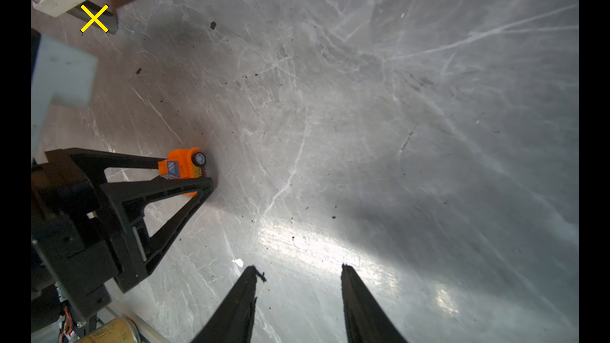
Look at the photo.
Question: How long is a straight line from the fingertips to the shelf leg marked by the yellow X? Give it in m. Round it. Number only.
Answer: 0.38

